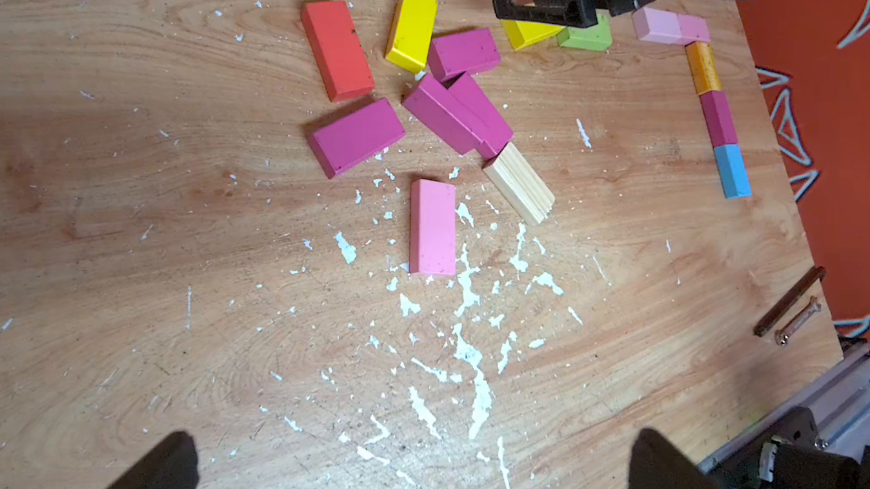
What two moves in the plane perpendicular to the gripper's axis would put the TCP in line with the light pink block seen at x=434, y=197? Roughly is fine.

0.02 m to the right and 0.04 m down

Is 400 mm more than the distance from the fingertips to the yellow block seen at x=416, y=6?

yes

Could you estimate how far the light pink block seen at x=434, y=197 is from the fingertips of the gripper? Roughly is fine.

roughly 0.21 m

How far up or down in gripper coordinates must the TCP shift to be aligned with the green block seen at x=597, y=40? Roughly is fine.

0.03 m up

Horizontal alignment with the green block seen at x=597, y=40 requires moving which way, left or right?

right

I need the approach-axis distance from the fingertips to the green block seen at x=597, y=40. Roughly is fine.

roughly 0.38 m

